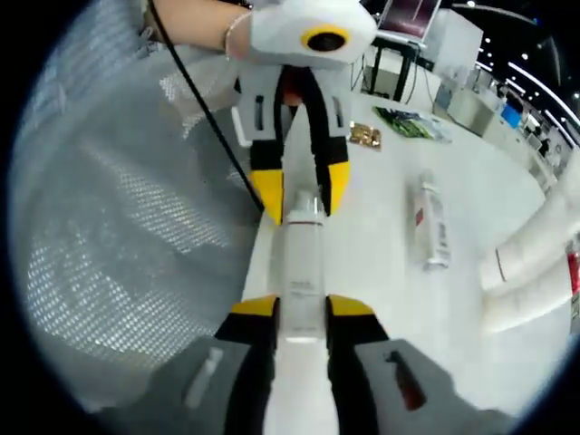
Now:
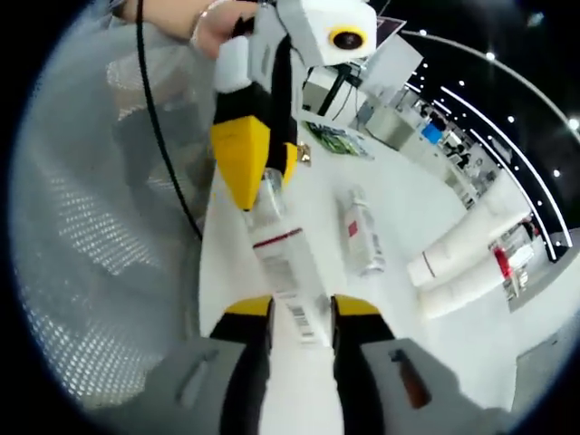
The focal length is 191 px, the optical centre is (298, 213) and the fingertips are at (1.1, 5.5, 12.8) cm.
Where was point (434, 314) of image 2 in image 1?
[499, 327]
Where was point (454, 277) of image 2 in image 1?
[524, 284]
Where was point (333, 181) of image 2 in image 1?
[404, 165]
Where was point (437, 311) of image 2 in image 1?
[502, 323]
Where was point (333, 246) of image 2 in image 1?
[397, 235]
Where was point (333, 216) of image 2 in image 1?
[401, 202]
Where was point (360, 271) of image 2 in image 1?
[422, 264]
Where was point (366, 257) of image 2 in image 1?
[429, 249]
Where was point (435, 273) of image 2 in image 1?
[505, 276]
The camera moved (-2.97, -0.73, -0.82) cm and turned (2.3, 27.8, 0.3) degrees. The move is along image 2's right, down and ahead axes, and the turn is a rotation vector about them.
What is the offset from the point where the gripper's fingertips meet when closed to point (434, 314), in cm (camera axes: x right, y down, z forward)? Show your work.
Same point in image 1: (499, 327)
Lens distortion: too large to triangulate
Estimated depth ≈ 17.3 cm
Right of the camera ≈ 17.6 cm
Down from the camera ≈ 13.1 cm
Offset = (right, down, depth) - fingertips = (17.6, 13.1, 17.3) - (1.1, 5.5, 12.8) = (16.5, 7.6, 4.5) cm
Between the fingers? no
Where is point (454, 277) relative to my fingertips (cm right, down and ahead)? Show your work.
Same point in image 1: (524, 284)
Lens distortion: too large to triangulate
Estimated depth ≈ 15.9 cm
Right of the camera ≈ 18.5 cm
Down from the camera ≈ 7.6 cm
Offset = (right, down, depth) - fingertips = (18.5, 7.6, 15.9) - (1.1, 5.5, 12.8) = (17.4, 2.1, 3.1) cm
Between the fingers? no
